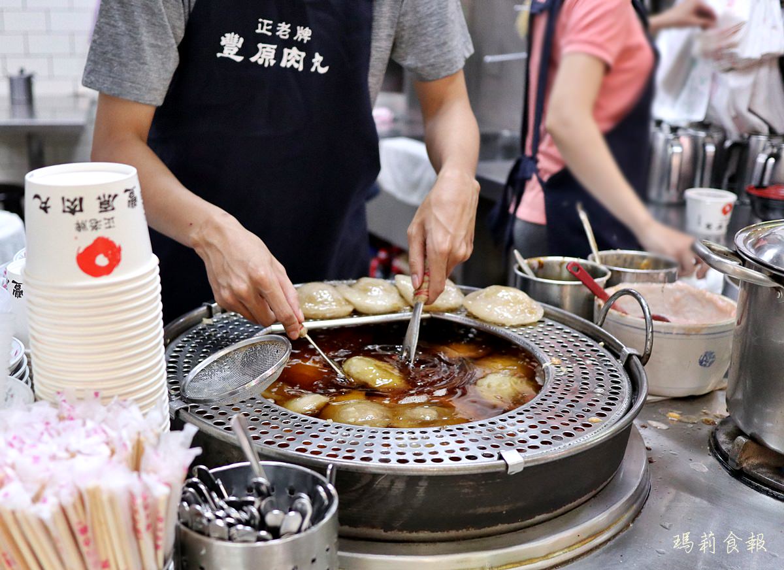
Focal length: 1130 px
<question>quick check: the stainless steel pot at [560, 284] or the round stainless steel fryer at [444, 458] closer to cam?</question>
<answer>round stainless steel fryer</answer>
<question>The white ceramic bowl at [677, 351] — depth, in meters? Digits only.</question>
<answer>1.58</answer>
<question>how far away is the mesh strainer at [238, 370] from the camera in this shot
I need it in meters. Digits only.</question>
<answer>1.37</answer>
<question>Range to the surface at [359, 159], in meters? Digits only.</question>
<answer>1.92</answer>
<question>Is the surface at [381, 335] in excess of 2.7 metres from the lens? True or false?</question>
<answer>False.</answer>
